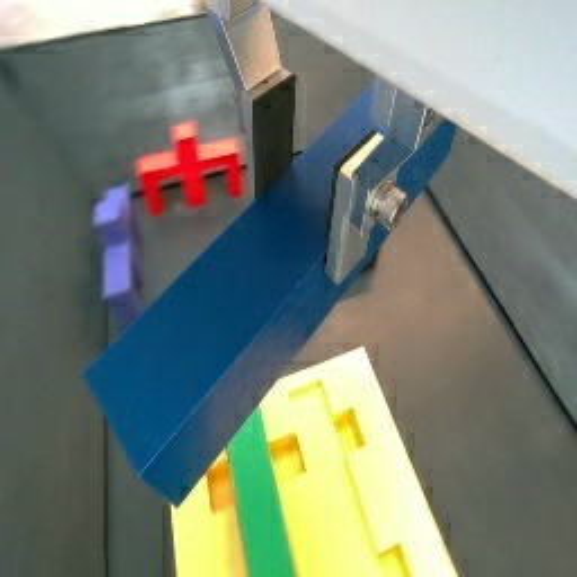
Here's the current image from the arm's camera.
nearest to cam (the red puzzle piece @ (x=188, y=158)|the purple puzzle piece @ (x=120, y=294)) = purple puzzle piece
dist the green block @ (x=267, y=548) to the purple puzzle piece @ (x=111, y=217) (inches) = 13
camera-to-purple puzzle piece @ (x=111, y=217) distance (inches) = 17
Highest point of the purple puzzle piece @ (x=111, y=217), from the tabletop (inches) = 4
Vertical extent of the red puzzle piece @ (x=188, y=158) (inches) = 4
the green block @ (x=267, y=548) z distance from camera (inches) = 11
